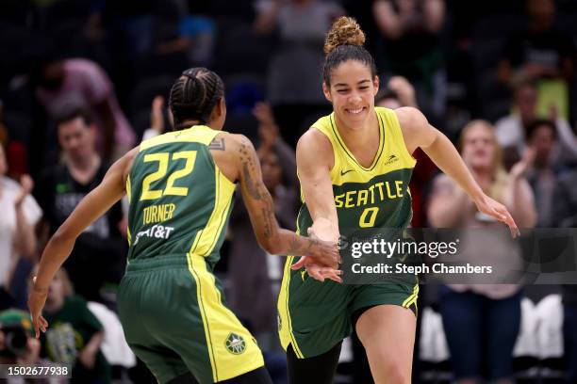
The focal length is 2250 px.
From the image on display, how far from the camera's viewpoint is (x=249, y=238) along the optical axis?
17312 millimetres

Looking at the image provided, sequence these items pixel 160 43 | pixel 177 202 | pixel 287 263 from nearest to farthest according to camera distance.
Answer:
pixel 177 202, pixel 287 263, pixel 160 43

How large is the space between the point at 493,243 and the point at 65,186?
6.13m

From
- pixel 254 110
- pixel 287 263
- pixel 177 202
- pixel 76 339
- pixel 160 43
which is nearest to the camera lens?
pixel 177 202

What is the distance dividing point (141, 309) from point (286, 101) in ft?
39.8

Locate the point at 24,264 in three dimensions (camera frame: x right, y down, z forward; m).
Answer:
(-1.99, 0.54, 16.87)

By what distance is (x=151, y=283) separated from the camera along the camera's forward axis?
9430mm

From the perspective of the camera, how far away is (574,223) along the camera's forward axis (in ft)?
57.4

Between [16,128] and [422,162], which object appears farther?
[16,128]

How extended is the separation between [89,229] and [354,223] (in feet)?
19.7

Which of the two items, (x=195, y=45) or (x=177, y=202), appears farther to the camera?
(x=195, y=45)

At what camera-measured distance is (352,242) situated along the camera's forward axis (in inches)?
447

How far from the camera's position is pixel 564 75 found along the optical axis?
2241cm

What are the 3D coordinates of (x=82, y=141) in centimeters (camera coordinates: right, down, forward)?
(-162, -40, 1764)

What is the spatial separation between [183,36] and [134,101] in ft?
5.88

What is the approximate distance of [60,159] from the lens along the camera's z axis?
63.7 ft

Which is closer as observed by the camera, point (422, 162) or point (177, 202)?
point (177, 202)

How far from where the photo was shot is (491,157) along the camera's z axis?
54.7 feet

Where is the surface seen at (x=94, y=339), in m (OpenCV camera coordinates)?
(-1.40, 1.07, 16.28)

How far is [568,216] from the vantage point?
18406mm

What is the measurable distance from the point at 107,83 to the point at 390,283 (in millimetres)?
10358

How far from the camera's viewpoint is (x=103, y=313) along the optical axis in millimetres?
16719

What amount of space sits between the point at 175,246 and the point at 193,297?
0.87 ft
